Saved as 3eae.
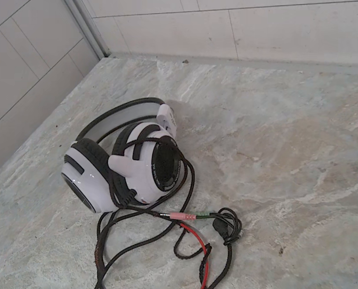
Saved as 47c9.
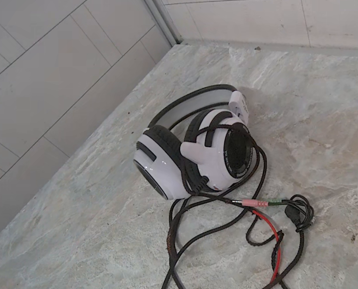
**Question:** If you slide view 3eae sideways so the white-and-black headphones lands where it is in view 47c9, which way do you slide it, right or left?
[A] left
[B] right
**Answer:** [B] right

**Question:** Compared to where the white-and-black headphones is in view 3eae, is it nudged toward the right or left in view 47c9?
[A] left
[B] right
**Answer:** [B] right

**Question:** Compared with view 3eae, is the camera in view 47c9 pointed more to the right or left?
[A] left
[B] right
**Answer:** [A] left

